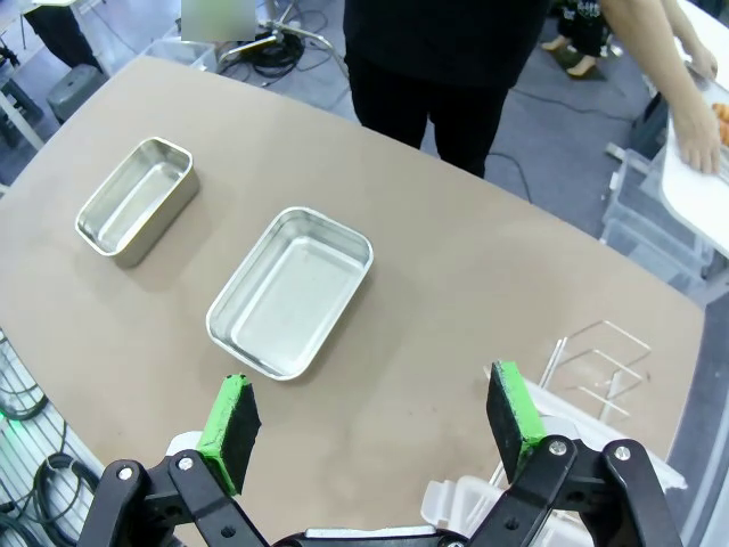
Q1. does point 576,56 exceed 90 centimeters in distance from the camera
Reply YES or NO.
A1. YES

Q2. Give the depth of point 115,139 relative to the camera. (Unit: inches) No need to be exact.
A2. 25 inches

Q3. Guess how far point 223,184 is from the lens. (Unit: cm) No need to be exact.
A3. 57 centimeters

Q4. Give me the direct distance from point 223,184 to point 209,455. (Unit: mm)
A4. 536 millimeters

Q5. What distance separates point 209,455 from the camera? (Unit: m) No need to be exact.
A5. 0.09 meters

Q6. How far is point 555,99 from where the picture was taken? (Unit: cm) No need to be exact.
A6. 188 centimeters

